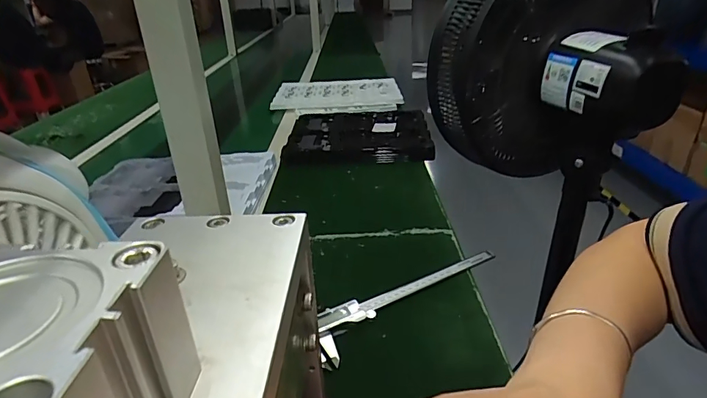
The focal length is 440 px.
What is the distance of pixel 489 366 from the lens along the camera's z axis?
1.400 feet

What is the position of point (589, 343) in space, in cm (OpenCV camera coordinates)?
(14.3, 8.7, 26.4)

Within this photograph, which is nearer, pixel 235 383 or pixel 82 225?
pixel 235 383

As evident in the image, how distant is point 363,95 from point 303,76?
4.276 ft

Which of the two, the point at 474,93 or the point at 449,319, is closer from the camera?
the point at 449,319

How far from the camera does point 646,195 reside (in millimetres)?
1996

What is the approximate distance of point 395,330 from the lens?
469mm

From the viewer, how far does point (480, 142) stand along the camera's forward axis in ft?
2.129

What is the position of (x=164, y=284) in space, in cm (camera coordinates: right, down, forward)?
(-4.5, 2.1, 10.5)

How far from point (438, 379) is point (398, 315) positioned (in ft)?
0.273

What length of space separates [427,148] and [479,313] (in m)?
0.450

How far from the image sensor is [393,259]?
0.606 m

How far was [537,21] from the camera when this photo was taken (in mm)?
606

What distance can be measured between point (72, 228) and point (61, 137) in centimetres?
97.3

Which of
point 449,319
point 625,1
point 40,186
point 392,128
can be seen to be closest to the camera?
point 40,186

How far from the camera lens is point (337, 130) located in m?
1.016

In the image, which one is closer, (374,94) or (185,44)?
(185,44)

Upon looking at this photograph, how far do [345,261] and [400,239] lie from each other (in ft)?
0.297

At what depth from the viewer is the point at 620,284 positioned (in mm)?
312

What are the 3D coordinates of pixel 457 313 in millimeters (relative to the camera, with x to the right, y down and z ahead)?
(116, 129, 491)

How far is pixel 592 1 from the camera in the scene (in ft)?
1.975

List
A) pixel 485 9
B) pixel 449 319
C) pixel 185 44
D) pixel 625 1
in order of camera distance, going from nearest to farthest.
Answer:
pixel 185 44
pixel 449 319
pixel 485 9
pixel 625 1

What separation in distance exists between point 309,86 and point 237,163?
0.652 m
